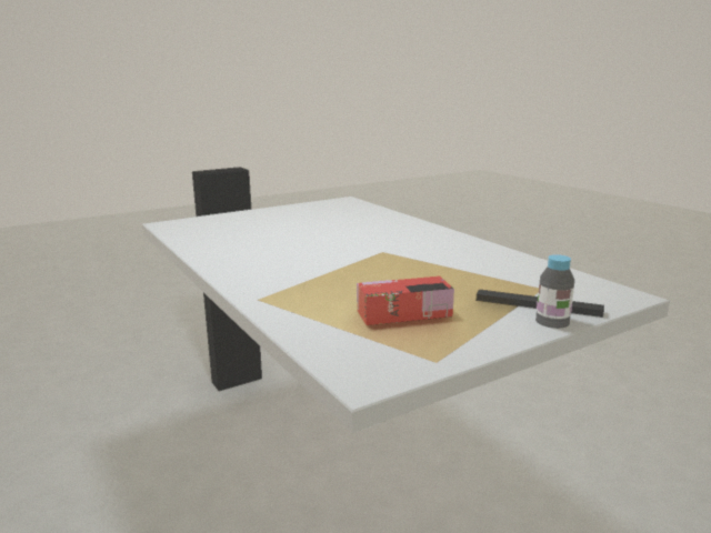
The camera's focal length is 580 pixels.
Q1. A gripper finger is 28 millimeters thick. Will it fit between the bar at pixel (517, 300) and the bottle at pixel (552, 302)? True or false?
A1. False

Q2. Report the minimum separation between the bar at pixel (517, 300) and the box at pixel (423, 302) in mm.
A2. Approximately 59 millimeters

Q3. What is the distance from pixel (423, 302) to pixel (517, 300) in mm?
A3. Approximately 158 millimeters

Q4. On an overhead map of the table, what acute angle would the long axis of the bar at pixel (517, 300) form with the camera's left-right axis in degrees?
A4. Approximately 22 deg

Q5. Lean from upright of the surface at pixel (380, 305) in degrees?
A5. Approximately 0 deg

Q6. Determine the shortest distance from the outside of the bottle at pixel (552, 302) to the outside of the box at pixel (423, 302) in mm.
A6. Approximately 118 millimeters

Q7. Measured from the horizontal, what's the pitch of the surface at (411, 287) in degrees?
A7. Approximately 2 deg

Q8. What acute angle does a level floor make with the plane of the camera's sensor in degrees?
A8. Approximately 71 deg

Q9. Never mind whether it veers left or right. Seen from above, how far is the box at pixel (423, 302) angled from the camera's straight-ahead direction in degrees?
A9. Approximately 77 deg

